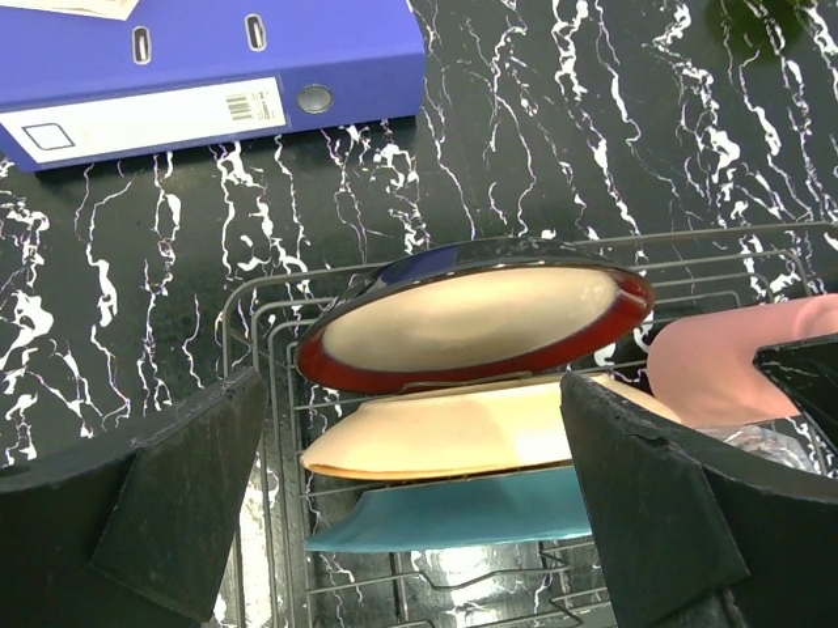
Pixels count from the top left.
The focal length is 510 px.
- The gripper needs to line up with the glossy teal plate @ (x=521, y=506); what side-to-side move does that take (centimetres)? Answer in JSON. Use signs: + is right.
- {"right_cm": 4.0}
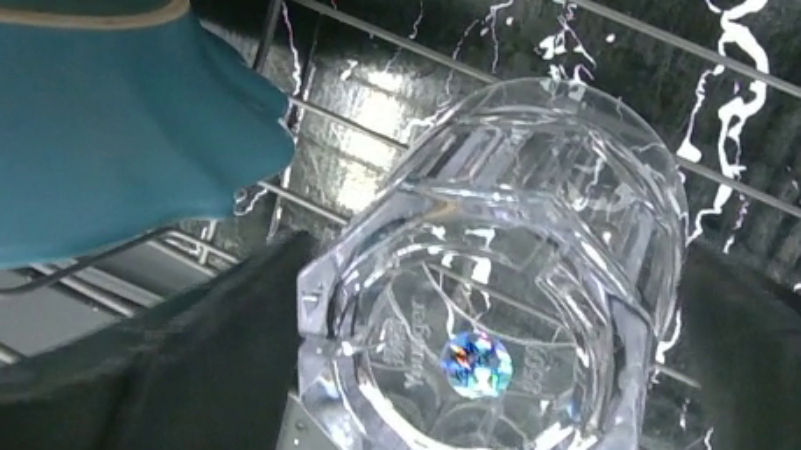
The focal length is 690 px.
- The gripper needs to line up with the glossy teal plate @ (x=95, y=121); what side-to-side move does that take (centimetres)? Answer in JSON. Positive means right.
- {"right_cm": -6.5}
